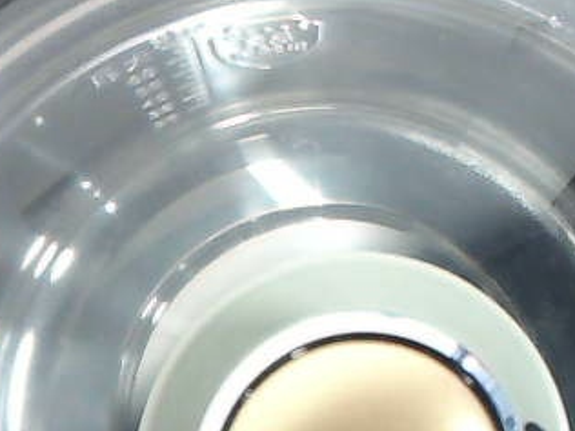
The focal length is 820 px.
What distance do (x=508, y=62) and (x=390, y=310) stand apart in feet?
0.29

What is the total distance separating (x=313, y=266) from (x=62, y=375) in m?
0.10

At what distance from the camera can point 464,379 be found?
101 mm

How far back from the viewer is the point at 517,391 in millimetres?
121

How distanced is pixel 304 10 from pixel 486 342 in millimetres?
94

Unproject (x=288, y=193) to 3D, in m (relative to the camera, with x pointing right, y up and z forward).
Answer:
(0.000, 0.005, 0.207)

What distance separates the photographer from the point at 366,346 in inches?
4.07

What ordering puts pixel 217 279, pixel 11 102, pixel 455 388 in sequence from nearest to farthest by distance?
pixel 455 388 < pixel 11 102 < pixel 217 279

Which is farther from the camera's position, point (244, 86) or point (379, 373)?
point (244, 86)

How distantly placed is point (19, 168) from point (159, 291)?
1.78 inches

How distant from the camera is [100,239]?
0.20 m

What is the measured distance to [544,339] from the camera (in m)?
0.22

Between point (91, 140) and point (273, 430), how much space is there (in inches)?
4.09

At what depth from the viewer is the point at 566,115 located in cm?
19.0

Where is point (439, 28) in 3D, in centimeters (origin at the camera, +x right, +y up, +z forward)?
(3.4, 4.2, 18.7)

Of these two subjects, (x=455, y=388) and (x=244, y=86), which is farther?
(x=244, y=86)

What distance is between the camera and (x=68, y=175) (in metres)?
0.19

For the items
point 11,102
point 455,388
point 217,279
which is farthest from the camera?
point 217,279

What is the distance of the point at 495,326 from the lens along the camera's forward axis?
0.12 meters

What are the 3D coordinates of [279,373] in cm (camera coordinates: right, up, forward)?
(-0.1, -2.0, 10.4)

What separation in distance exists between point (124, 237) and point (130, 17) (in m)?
0.05

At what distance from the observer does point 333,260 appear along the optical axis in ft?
0.41
